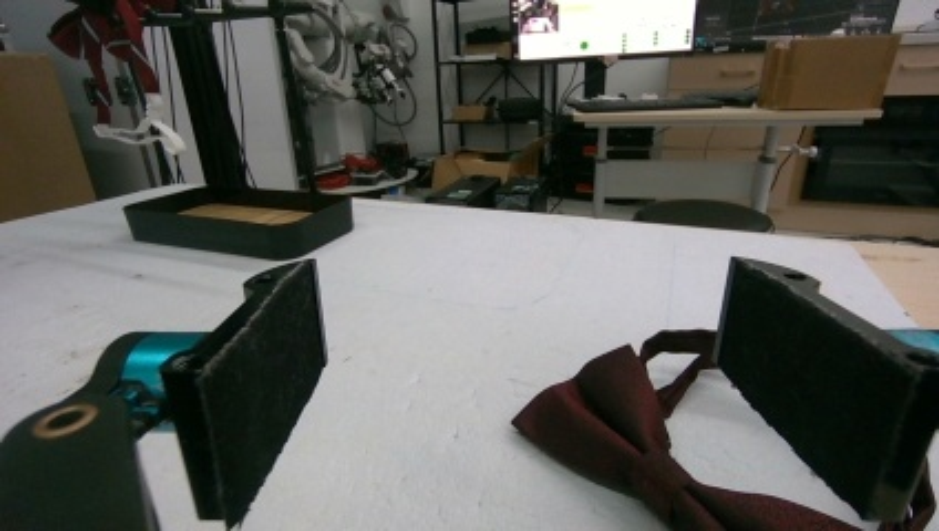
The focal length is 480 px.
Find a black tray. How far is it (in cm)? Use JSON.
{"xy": [275, 242], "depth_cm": 37.5}
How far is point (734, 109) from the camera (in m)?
1.367
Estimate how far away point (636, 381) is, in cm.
18.0
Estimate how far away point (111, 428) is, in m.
0.050
